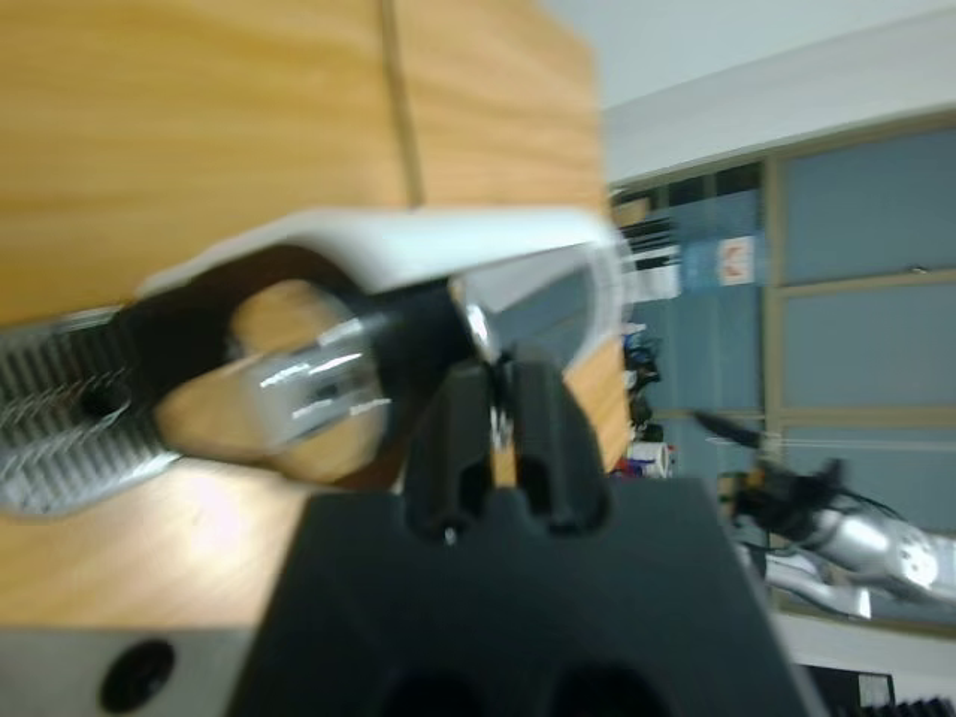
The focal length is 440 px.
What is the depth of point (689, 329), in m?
2.772
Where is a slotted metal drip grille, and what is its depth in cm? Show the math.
Location: (78, 429)
Edges: (53, 321), (93, 500)
Size in the image = √((93 − 53)² + (500 − 321)²) = 183 px
Real size ≈ 8.6 cm
Distance = focal length × real size / size in the image = 440 × 8.6 / 183 = 20.7 cm
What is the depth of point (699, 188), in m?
2.573
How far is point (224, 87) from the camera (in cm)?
28.0
